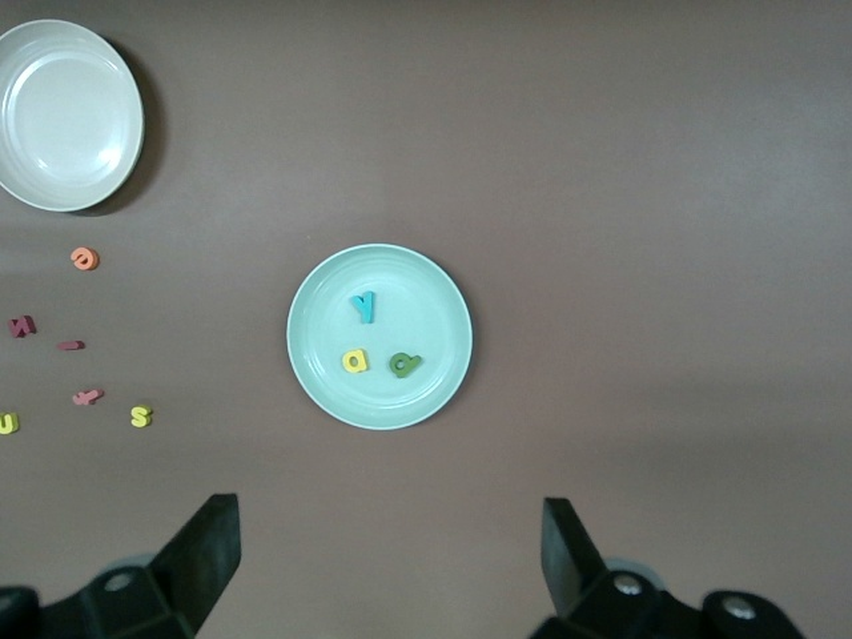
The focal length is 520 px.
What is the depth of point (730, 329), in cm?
53.5
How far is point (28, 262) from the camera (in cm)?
60.3
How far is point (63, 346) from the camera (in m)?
0.61
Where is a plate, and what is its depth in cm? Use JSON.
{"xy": [418, 322], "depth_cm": 56.0}
